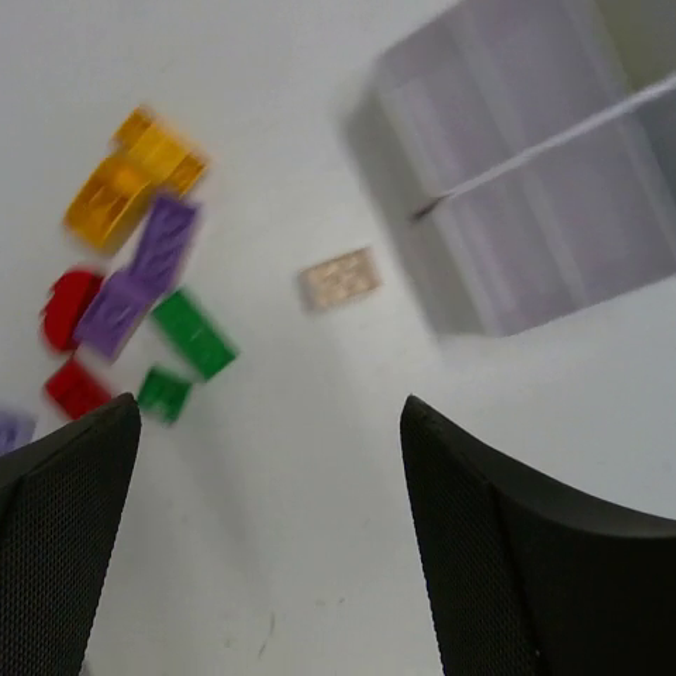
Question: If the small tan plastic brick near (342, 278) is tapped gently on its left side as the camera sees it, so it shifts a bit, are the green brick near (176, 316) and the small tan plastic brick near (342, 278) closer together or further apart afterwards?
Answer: Further apart

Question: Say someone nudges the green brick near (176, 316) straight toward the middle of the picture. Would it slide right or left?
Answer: Right

